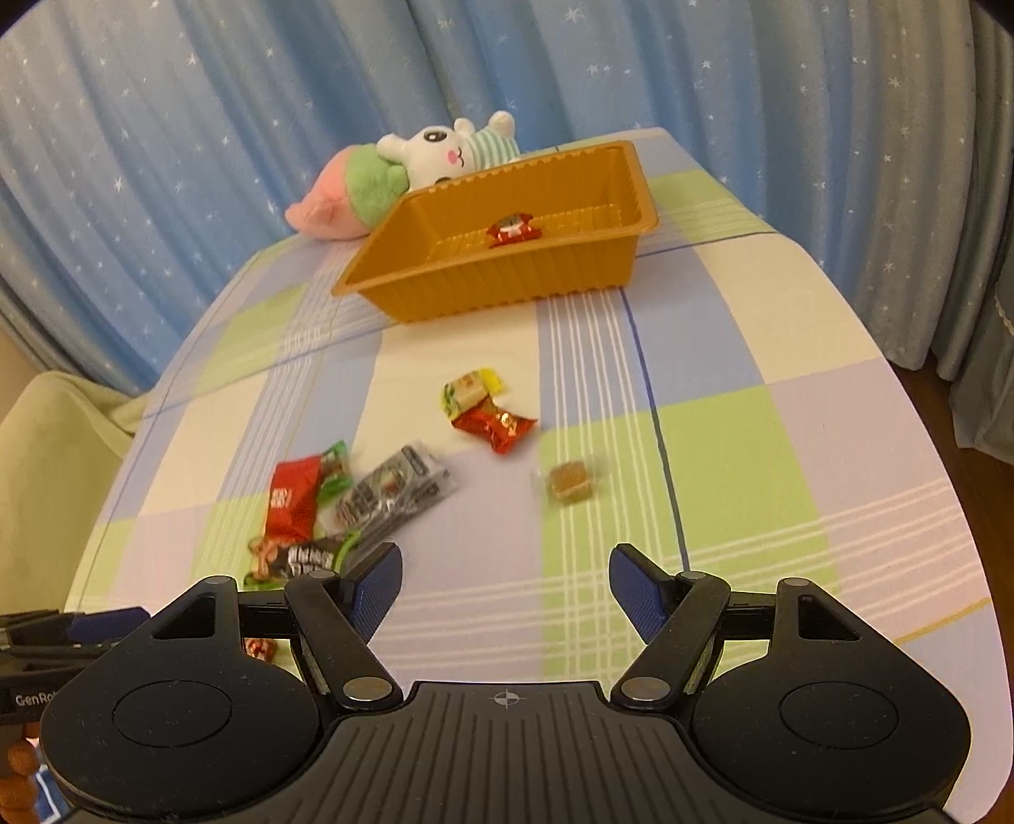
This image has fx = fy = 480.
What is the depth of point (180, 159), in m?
0.67
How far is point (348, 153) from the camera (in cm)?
55.3
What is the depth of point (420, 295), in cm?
38.9
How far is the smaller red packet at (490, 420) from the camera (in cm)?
32.0
